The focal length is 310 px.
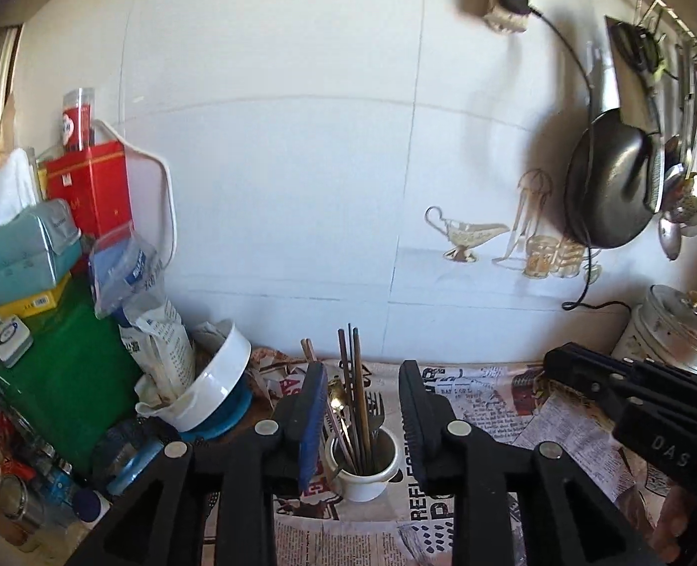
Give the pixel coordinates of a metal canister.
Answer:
[678, 331]

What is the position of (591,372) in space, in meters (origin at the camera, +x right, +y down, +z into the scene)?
(0.127, 0.047, 0.118)

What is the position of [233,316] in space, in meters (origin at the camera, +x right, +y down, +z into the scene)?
(-0.195, 0.055, 0.492)

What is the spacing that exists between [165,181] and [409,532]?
597mm

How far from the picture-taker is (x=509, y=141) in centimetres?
34.3

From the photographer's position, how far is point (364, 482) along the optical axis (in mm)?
294

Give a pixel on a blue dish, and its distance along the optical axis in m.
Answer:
[229,415], 0.397 m

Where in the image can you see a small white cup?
[364, 476]

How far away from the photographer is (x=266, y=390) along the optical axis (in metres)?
0.431

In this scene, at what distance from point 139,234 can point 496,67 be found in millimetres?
582

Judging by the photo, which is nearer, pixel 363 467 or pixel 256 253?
pixel 363 467

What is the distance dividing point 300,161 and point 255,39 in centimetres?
18.6

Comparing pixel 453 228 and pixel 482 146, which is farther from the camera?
pixel 453 228

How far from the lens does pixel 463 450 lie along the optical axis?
6.4 cm

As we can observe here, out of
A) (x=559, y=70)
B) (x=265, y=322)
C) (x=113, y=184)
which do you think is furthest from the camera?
(x=265, y=322)

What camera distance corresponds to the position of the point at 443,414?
82mm

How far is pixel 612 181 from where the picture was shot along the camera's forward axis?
0.919 feet

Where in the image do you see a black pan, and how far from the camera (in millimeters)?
(613, 182), 280 millimeters

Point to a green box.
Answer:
(50, 366)

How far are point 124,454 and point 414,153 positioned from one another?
1.832ft

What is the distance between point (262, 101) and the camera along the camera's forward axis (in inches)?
13.04

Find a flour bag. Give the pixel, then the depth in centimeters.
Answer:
(160, 331), 31.5 centimeters

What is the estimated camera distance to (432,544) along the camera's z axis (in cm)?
28.0
